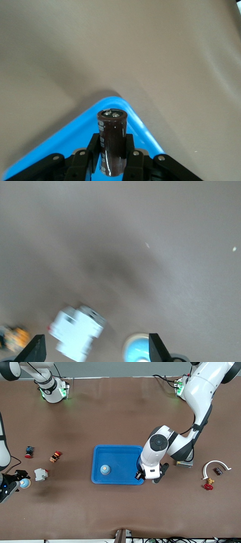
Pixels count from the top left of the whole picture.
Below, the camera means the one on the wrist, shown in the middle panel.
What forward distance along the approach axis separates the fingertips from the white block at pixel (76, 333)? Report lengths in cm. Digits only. 10.7
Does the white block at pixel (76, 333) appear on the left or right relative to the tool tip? left
